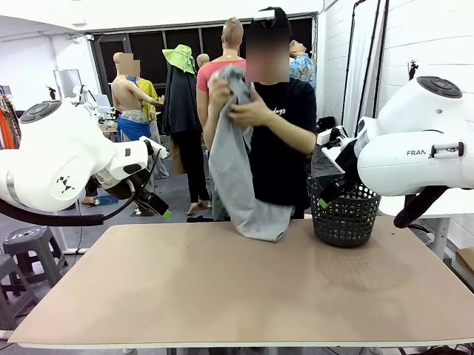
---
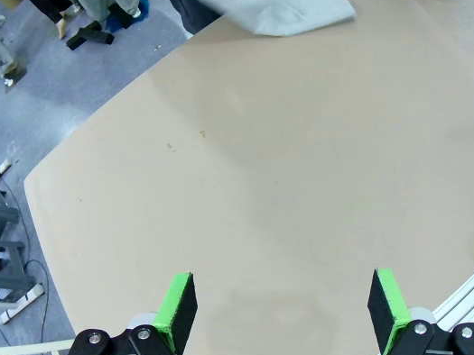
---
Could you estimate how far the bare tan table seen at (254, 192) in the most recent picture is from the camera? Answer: 449 millimeters
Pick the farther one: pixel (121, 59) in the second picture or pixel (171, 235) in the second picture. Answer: pixel (121, 59) in the second picture
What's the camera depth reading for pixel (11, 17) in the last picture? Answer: 2543 millimeters
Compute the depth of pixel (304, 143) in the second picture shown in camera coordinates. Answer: 449 millimeters
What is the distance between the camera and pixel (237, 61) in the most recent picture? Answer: 518 millimeters
